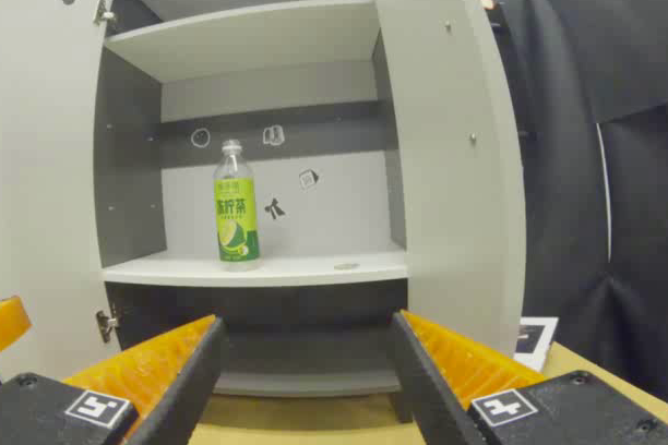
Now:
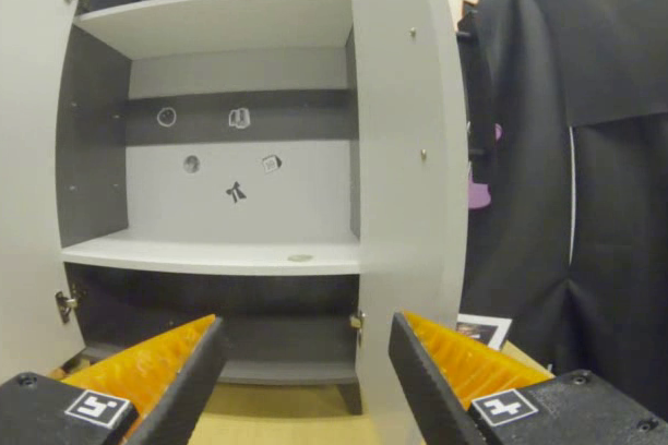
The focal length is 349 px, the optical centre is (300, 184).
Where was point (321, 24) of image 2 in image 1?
[347, 37]
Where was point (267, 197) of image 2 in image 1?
[307, 212]
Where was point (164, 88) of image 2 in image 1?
[196, 110]
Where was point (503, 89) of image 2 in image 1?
[525, 93]
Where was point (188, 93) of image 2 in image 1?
[221, 112]
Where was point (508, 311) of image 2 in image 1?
[552, 310]
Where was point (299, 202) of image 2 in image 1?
[339, 214]
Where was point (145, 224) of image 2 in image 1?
[185, 244]
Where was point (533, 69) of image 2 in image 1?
[553, 68]
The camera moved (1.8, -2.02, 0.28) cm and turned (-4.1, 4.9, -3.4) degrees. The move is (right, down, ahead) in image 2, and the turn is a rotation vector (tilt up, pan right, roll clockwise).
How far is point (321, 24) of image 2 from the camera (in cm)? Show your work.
Same point in image 1: (347, 37)
Lens distortion: too large to triangulate
Depth ~ 56.8 cm
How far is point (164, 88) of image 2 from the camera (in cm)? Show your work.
Same point in image 1: (196, 110)
Lens distortion: too large to triangulate
Depth ~ 71.1 cm
